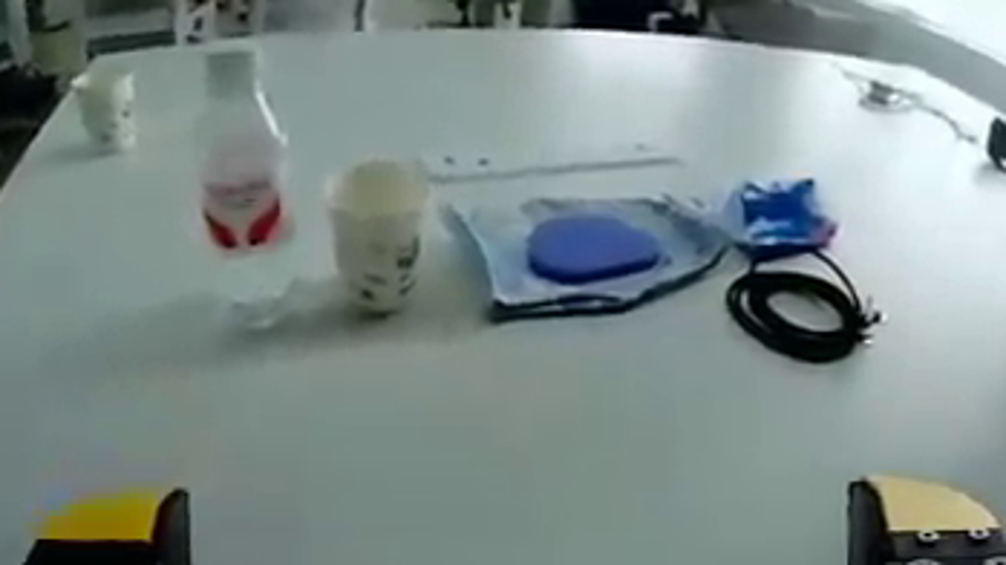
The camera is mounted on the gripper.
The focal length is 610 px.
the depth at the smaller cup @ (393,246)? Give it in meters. Somewhere near 0.363 meters.
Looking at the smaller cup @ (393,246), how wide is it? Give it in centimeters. It measures about 5.2 centimeters.
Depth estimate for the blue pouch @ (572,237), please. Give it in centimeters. It's 47.4 centimeters away.
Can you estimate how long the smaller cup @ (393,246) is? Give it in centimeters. Somewhere around 10.1 centimeters.
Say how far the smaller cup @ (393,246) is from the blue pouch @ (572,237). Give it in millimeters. About 164 millimeters.
